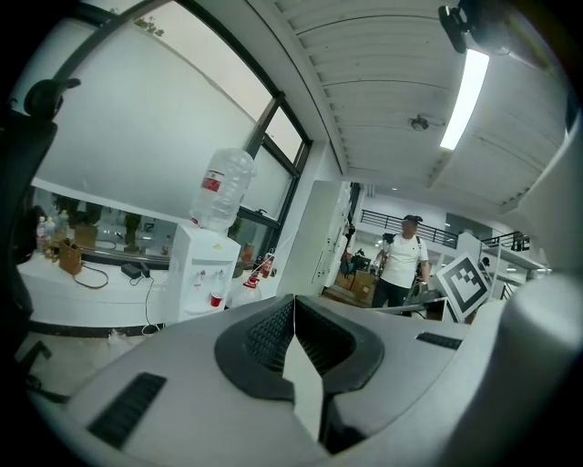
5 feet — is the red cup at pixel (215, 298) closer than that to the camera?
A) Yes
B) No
A
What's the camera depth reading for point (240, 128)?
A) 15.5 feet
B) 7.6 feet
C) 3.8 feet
C
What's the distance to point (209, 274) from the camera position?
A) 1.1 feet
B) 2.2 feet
B
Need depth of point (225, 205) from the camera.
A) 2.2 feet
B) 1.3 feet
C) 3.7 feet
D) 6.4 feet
A
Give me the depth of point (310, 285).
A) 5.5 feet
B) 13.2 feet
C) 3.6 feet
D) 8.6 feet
A
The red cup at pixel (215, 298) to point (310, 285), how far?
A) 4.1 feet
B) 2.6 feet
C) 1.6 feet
A
